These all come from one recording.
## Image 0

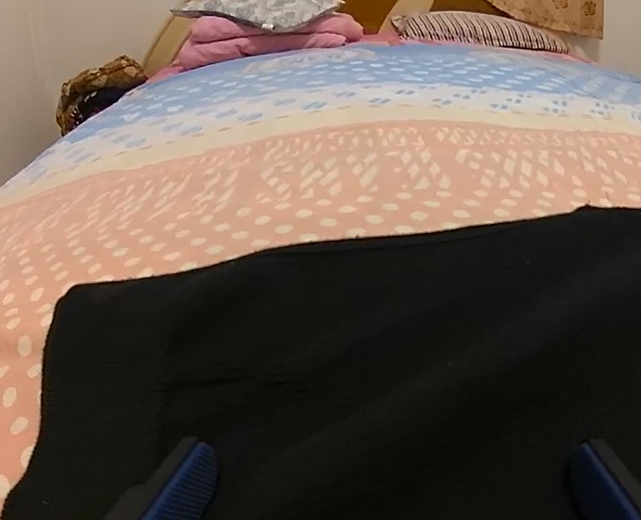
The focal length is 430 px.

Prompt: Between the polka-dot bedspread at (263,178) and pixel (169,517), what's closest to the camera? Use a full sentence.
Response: Of the polka-dot bedspread at (263,178) and pixel (169,517), the shallower in depth is pixel (169,517).

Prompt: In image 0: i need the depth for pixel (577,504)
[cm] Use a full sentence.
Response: As far as I can tell, pixel (577,504) is 7.9 centimetres from the camera.

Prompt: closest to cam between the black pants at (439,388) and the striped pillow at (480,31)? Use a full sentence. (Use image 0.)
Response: Between the black pants at (439,388) and the striped pillow at (480,31), the one that comes first in depth is the black pants.

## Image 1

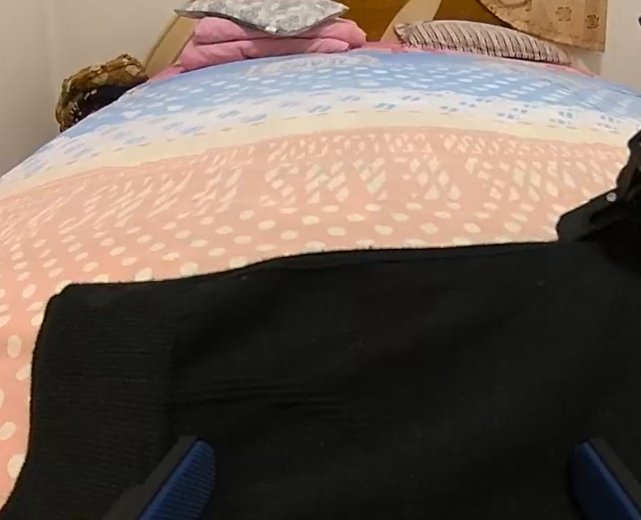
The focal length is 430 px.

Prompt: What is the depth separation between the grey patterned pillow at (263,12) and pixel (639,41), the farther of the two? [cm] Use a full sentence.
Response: The depth of pixel (639,41) exceeds that of the grey patterned pillow at (263,12) by 38.2 centimetres.

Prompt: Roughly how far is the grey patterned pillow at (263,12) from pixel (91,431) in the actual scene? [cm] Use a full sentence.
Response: Taking depth into account, the grey patterned pillow at (263,12) and pixel (91,431) are 134.1 centimetres apart.

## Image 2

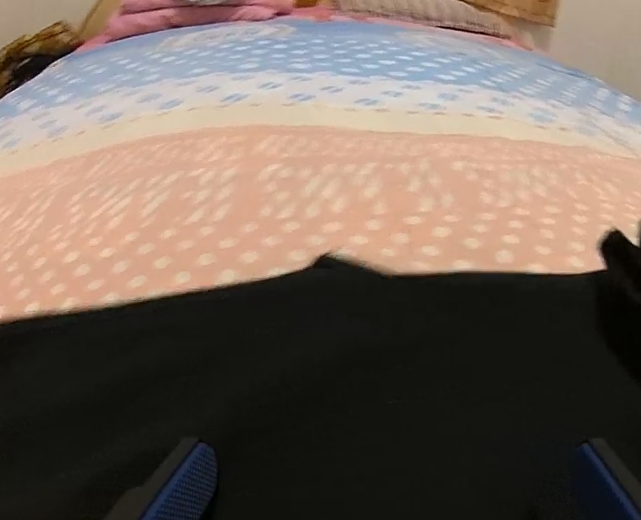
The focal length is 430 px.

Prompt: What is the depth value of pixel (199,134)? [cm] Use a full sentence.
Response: Pixel (199,134) appears at a camera distance of 37.0 centimetres.

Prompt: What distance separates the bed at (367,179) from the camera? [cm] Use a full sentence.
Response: Seen from the camera, the bed at (367,179) lies at a depth of 30.3 centimetres.

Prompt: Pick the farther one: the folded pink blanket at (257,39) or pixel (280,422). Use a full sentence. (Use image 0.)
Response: Ranking the folded pink blanket at (257,39) and pixel (280,422) by depth, the farther comes out as the folded pink blanket at (257,39).

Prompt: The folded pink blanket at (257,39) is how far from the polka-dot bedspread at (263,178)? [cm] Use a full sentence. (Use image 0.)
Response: The 3D distance between the polka-dot bedspread at (263,178) and the folded pink blanket at (257,39) comes to 113.5 centimetres.

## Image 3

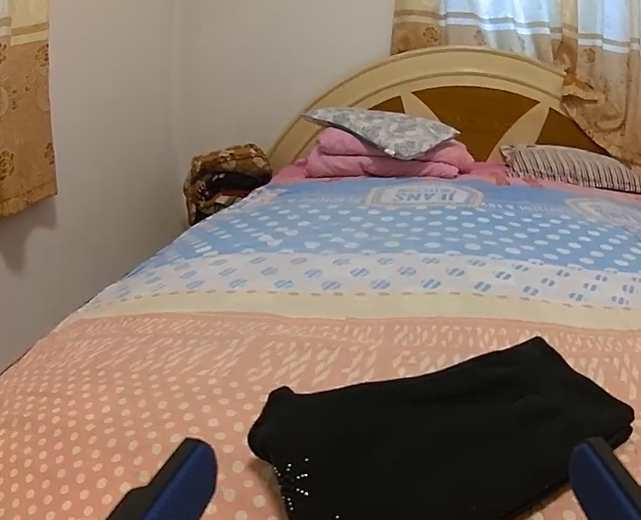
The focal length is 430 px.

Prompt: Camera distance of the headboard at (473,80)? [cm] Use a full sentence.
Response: The z-distance from the camera to the headboard at (473,80) is 169.6 centimetres.

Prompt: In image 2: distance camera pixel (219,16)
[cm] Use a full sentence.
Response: Along the camera's viewing axis, pixel (219,16) is 112.7 centimetres out.

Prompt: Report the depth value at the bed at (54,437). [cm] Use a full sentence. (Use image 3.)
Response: The depth at the bed at (54,437) is 32.7 centimetres.

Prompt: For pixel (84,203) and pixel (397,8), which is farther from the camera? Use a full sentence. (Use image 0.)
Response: Comparing how far pixel (84,203) and pixel (397,8) are from the camera, the farther is pixel (397,8).

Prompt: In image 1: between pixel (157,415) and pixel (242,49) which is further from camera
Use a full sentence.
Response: Ranking pixel (157,415) and pixel (242,49) by depth, the farther comes out as pixel (242,49).

